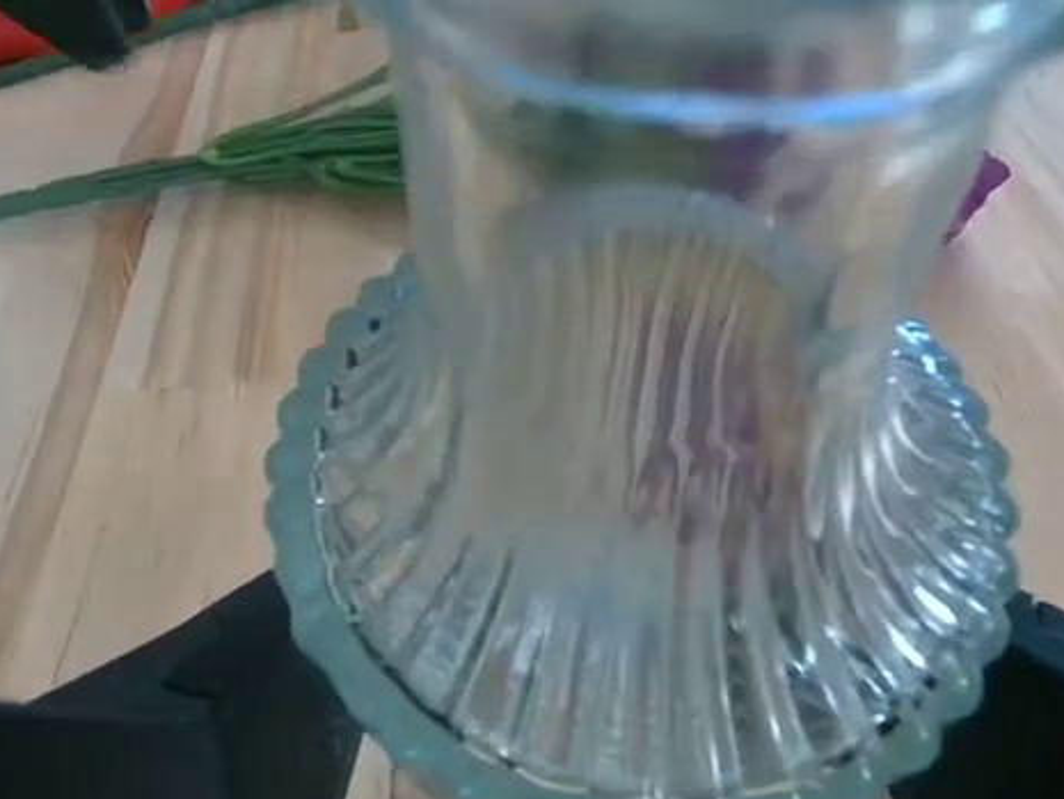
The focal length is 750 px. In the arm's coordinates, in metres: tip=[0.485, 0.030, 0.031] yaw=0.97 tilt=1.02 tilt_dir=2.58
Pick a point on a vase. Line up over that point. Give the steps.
Vase: pixel (641, 507)
Where the gripper would land: (610, 539)
Gap right in the image ~ 0.001 m
Gap up in the image ~ -0.020 m, ignoring height (the point only appears above the landing spot because of the viewpoint)
Image right, in the arm's axes = (cos(yaw), sin(yaw)) = (cos(0.97), sin(0.97)) = (0.565, 0.825)
Image up, in the arm's axes = (-sin(yaw), cos(yaw)) = (-0.825, 0.565)
Move = gap right * image right + gap up * image up = 0.001 * (0.565, 0.825) + (-0.020) * (-0.825, 0.565) = (0.017, -0.010) m
Target = tip + move = (0.485, 0.030) + (0.017, -0.010) = (0.502, 0.020) m
Length of the move = sqrt(0.017**2 + (-0.010)**2) = 0.01972 m
Lined up already (within 0.02 m)? 0.01972 < 0.02, so yes
